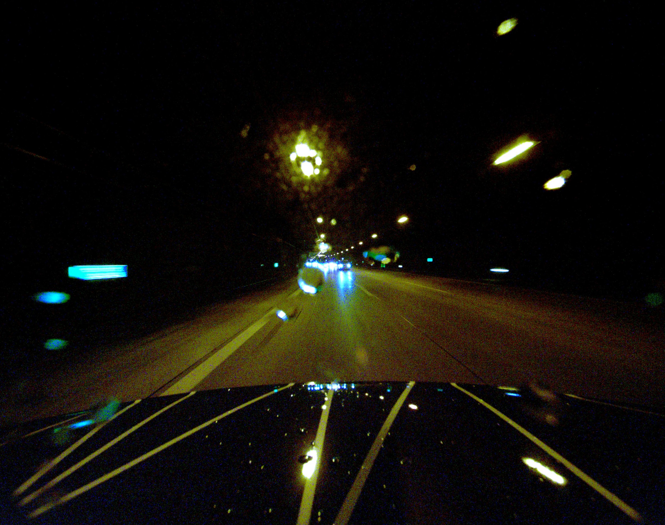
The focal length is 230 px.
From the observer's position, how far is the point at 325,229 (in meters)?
24.3

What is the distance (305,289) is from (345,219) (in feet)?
22.9

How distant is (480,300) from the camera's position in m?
8.89

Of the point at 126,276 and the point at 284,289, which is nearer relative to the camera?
the point at 126,276

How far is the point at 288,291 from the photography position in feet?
46.3

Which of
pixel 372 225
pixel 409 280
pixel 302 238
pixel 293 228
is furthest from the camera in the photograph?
pixel 302 238

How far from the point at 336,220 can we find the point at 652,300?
16.2 metres

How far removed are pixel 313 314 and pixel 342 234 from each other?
22.9 m

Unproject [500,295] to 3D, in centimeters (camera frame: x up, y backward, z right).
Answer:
(-129, -1002, 714)

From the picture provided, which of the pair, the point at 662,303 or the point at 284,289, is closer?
the point at 662,303

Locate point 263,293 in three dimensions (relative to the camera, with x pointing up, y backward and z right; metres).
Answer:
(-1.64, -13.59, -4.10)

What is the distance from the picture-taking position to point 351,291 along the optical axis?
13205 mm

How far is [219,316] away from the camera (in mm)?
7791

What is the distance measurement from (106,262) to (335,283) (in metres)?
13.8

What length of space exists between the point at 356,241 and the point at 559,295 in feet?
105

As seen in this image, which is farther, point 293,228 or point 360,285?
point 293,228

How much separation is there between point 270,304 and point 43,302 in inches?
242

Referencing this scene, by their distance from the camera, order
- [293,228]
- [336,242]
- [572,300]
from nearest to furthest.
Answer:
1. [572,300]
2. [293,228]
3. [336,242]

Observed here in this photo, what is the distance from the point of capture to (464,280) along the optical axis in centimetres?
1650

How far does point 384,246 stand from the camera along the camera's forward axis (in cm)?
4319

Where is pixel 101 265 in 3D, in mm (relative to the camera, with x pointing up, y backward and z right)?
(-4, -5669, -5646)

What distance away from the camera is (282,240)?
82.9ft

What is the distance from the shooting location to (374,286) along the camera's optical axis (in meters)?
15.1
